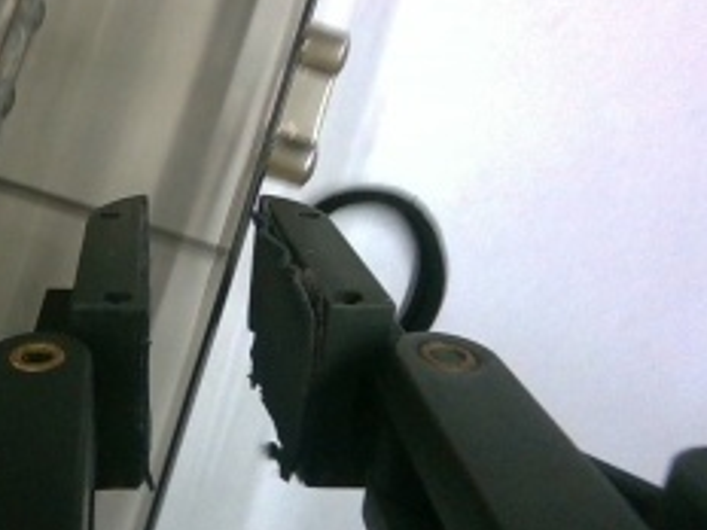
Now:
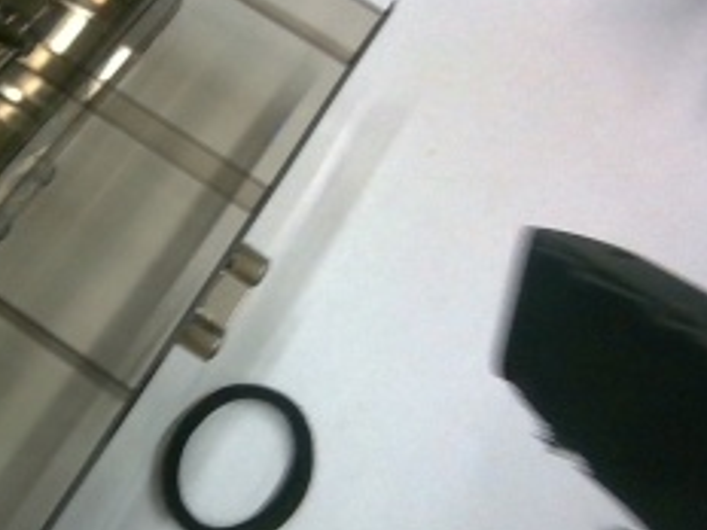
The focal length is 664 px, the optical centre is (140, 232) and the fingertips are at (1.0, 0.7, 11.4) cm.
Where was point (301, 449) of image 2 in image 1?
[425, 250]
